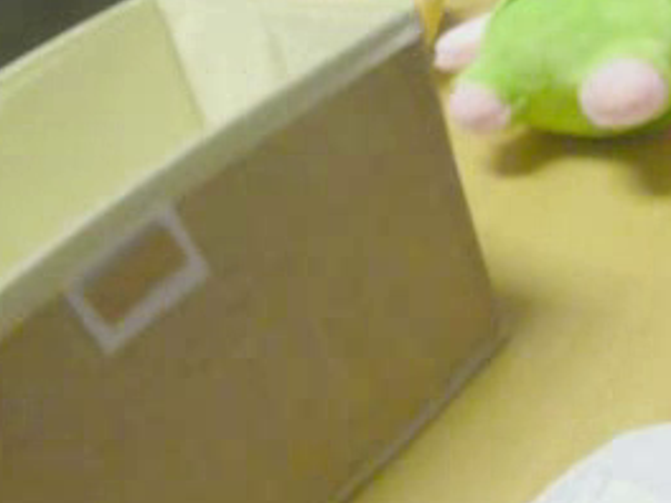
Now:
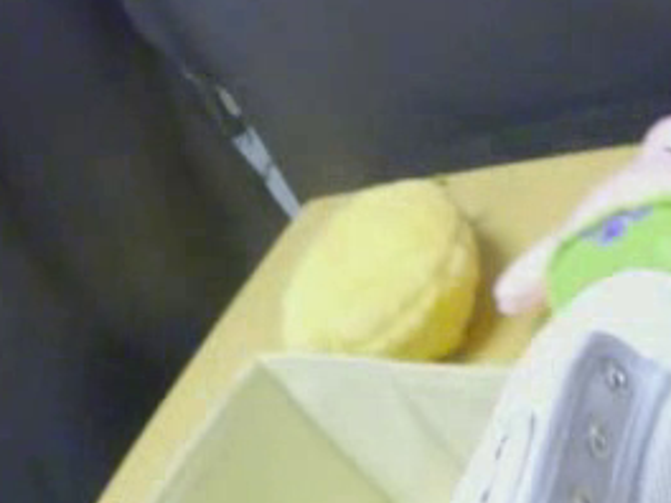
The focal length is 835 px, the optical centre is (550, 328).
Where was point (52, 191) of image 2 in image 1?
out of view
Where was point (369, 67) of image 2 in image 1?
out of view
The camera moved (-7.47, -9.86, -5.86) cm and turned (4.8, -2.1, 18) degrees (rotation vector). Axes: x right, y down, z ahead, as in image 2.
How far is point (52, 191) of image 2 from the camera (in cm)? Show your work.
Same point in image 1: out of view, so can't triangulate
Depth ~ 81.6 cm
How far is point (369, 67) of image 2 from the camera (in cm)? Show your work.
Same point in image 1: out of view, so can't triangulate
Depth ~ 90.1 cm
